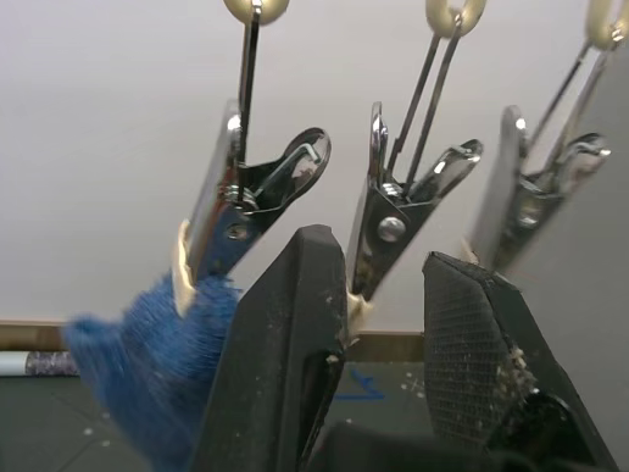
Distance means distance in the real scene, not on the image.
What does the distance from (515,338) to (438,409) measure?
0.078 ft

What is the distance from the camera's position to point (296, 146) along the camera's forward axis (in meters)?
0.130

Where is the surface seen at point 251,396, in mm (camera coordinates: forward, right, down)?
(61, -8, 21)

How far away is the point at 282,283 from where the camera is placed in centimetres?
7.7

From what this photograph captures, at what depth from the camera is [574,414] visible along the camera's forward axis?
2.36 inches

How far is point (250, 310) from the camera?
0.237 ft

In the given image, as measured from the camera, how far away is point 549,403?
61 millimetres

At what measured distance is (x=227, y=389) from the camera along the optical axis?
2.48 inches

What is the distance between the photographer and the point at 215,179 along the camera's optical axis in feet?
0.416

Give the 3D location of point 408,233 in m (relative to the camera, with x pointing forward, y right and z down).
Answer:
(0.178, 0.036, -0.001)

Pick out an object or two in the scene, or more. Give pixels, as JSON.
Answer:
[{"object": "blue sock", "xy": [154, 378]}, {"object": "end clip", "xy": [246, 201]}]

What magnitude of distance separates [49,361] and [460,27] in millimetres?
1040

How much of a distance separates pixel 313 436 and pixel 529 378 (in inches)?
1.19

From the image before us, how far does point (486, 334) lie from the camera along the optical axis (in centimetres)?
7.2
